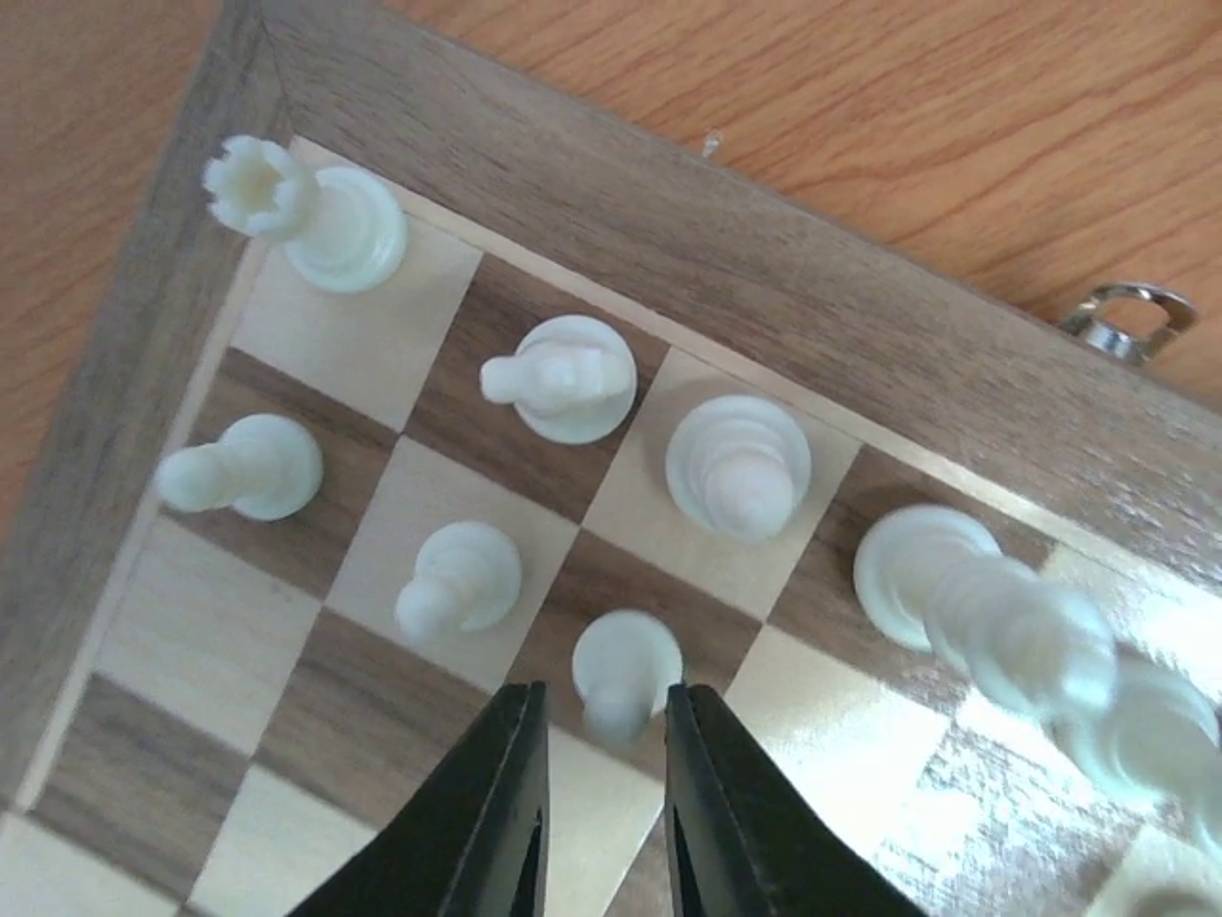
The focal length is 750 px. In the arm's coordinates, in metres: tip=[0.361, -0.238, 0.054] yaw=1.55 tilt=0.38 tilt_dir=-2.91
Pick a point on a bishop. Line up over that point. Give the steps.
Bishop: pixel (736, 463)
Going straight down, the gripper lands at: (613, 715)
Offset right in the image ≈ 0.014 m
Offset up in the image ≈ 0.035 m
Image right, in the arm's axes = (cos(yaw), sin(yaw)) = (cos(1.55), sin(1.55)) = (0.021, 1.000)
Image up, in the arm's axes = (-sin(yaw), cos(yaw)) = (-1.000, 0.021)
Move = offset right × image right + offset up × image up = 0.014 × (0.021, 1.000) + 0.035 × (-1.000, 0.021) = (-0.035, 0.015) m
Target = tip + move = (0.361, -0.238) + (-0.035, 0.015) = (0.326, -0.223) m
Distance to move = √((-0.035)² + 0.015²) = 0.038 m
Lined up before moving (within 0.02 m)? 0.038 ≥ 0.02, so no
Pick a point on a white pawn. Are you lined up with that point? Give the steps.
White pawn: pixel (623, 669)
Going straight down, the gripper lands at: (613, 715)
Offset right in the image ≈ 0.001 m
Offset up in the image ≈ 0.005 m
Image right, in the arm's axes = (cos(yaw), sin(yaw)) = (cos(1.55), sin(1.55)) = (0.021, 1.000)
Image up, in the arm's axes = (-sin(yaw), cos(yaw)) = (-1.000, 0.021)
Move = offset right × image right + offset up × image up = 0.001 × (0.021, 1.000) + 0.005 × (-1.000, 0.021) = (-0.005, 0.001) m
Target = tip + move = (0.361, -0.238) + (-0.005, 0.001) = (0.356, -0.237) m
Distance to move = √((-0.005)² + 0.001²) = 0.005 m
Lined up (within 0.02 m)? 0.005 < 0.02, so yes
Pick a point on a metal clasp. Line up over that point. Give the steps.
Metal clasp: pixel (1127, 316)
Going straight down, the gripper lands at: (613, 715)
Offset right in the image ≈ 0.082 m
Offset up in the image ≈ 0.057 m
Image right, in the arm's axes = (cos(yaw), sin(yaw)) = (cos(1.55), sin(1.55)) = (0.021, 1.000)
Image up, in the arm's axes = (-sin(yaw), cos(yaw)) = (-1.000, 0.021)
Move = offset right × image right + offset up × image up = 0.082 × (0.021, 1.000) + 0.057 × (-1.000, 0.021) = (-0.055, 0.083) m
Target = tip + move = (0.361, -0.238) + (-0.055, 0.083) = (0.306, -0.155) m
Distance to move = √((-0.055)² + 0.083²) = 0.100 m
Lined up before moving (within 0.02 m)? 0.100 ≥ 0.02, so no
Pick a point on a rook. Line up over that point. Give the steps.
Rook: pixel (306, 201)
Going straight down, the gripper lands at: (613, 715)
Offset right in the image ≈ -0.034 m
Offset up in the image ≈ 0.065 m
Image right, in the arm's axes = (cos(yaw), sin(yaw)) = (cos(1.55), sin(1.55)) = (0.021, 1.000)
Image up, in the arm's axes = (-sin(yaw), cos(yaw)) = (-1.000, 0.021)
Move = offset right × image right + offset up × image up = -0.034 × (0.021, 1.000) + 0.065 × (-1.000, 0.021) = (-0.066, -0.033) m
Target = tip + move = (0.361, -0.238) + (-0.066, -0.033) = (0.295, -0.271) m
Distance to move = √((-0.066)² + (-0.033)²) = 0.074 m
Lined up before moving (within 0.02 m)? 0.074 ≥ 0.02, so no
